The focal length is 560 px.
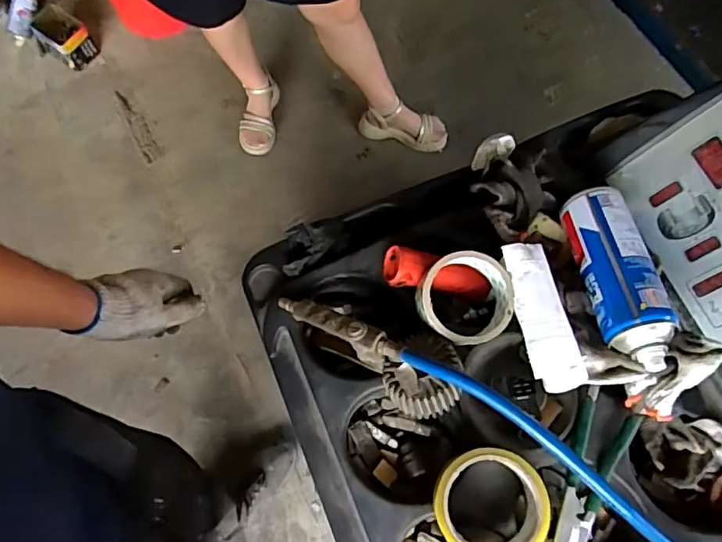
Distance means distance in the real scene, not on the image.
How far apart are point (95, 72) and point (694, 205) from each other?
1.713 meters

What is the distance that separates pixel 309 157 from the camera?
164.1 cm

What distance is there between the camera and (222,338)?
139.9cm

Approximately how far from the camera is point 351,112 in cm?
169.7

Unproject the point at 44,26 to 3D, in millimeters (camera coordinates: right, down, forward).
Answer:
(-965, -745, 1709)

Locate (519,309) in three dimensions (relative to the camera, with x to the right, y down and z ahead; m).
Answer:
(0.147, 0.036, 0.521)

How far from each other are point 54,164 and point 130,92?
1.007 ft

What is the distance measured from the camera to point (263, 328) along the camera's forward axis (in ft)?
1.993

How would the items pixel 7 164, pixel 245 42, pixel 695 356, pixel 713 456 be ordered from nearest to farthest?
pixel 695 356
pixel 713 456
pixel 245 42
pixel 7 164

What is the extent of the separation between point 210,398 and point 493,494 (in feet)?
3.156

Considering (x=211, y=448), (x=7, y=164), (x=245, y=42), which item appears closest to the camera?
(x=211, y=448)

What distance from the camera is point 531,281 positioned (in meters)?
0.527

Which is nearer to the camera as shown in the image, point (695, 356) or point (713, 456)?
point (695, 356)

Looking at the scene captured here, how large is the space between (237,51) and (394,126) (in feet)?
1.523

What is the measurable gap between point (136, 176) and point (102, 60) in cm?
43.6

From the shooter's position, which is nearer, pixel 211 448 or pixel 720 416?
pixel 720 416

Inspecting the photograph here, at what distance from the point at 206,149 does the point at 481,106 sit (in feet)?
2.826

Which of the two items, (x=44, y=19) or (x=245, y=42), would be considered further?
(x=44, y=19)

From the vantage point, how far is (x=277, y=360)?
1.945ft

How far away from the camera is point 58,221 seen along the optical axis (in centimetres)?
156.1

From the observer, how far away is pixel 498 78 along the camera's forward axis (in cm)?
173.2

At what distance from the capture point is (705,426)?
549 millimetres

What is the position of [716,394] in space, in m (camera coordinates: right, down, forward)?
(0.354, 0.123, 0.560)
